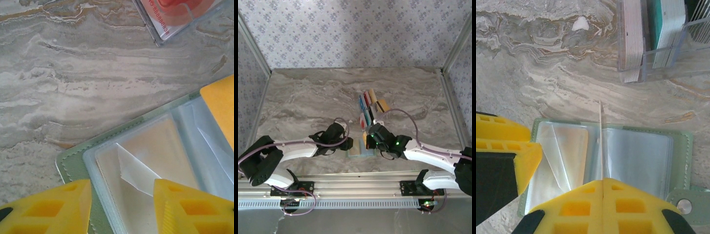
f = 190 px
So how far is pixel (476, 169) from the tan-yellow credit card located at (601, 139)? Approximately 9.9 cm.
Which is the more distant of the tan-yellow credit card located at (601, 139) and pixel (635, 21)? The tan-yellow credit card located at (601, 139) is farther.
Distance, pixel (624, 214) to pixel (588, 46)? My estimate is 18.1 cm.
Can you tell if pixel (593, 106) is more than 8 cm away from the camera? Yes
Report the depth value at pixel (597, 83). Pixel (597, 83) sits about 19.4 cm away.
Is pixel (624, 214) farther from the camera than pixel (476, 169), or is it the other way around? The farther one is pixel (476, 169).
